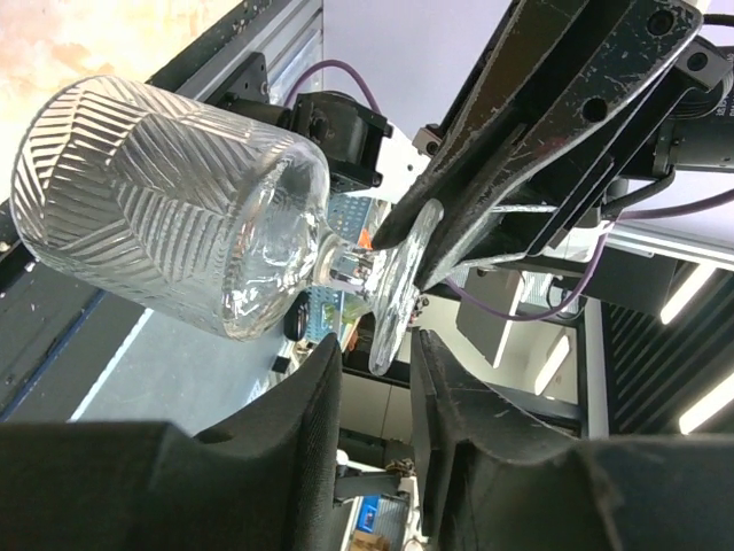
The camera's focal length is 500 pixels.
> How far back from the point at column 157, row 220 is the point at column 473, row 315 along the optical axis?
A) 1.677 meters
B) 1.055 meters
B) 1.055 meters
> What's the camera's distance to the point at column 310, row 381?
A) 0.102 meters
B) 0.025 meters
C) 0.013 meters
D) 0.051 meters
A) 0.102 meters
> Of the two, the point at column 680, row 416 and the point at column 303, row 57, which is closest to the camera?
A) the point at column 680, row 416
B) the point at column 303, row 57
B) the point at column 303, row 57
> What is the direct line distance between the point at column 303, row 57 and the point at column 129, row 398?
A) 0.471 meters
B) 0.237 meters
A) 0.471 meters
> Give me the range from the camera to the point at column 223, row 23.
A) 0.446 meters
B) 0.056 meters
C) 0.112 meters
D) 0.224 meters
A) 0.446 meters
